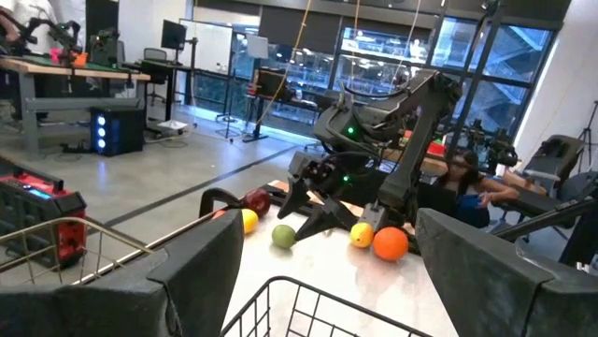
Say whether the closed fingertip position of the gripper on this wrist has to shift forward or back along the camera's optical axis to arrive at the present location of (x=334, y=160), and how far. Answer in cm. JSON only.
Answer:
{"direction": "forward", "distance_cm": 39.9}

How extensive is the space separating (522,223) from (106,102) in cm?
349.3

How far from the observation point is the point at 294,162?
54.9 centimetres

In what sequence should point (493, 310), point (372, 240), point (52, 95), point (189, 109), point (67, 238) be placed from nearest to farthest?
point (493, 310), point (372, 240), point (67, 238), point (52, 95), point (189, 109)

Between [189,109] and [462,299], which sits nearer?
[462,299]

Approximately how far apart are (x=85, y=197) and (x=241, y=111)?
2945mm

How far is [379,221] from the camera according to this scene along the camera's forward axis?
73.1 cm

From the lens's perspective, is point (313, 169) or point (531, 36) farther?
point (531, 36)

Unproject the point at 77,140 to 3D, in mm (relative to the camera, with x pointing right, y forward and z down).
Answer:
(-2226, 2961, -302)

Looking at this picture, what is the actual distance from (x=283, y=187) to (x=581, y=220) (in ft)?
2.274

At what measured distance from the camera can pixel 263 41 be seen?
4485mm

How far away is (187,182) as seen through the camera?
2757 millimetres

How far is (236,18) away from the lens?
4703 mm

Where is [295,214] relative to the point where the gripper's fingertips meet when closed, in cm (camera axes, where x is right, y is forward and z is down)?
(-2.7, 68.4, 9.4)

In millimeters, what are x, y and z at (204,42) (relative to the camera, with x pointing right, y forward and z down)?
(-1532, 4704, -2011)

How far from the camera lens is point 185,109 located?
199.95 inches

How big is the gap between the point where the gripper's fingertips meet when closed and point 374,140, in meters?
0.437

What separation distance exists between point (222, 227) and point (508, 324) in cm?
7.4

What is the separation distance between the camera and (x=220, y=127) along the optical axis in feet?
15.814

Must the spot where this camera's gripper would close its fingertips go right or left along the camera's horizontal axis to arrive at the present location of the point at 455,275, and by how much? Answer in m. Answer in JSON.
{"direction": "right", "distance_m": 0.032}

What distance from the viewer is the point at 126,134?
3.090 m

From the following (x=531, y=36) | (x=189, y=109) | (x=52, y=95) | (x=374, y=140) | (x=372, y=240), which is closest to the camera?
(x=374, y=140)

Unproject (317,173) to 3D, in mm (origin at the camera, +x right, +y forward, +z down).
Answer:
(26, 523, 4)

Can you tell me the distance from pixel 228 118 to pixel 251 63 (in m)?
0.923

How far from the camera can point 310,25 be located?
4.421m

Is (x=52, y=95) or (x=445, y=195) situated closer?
(x=445, y=195)

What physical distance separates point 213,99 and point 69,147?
2337 millimetres
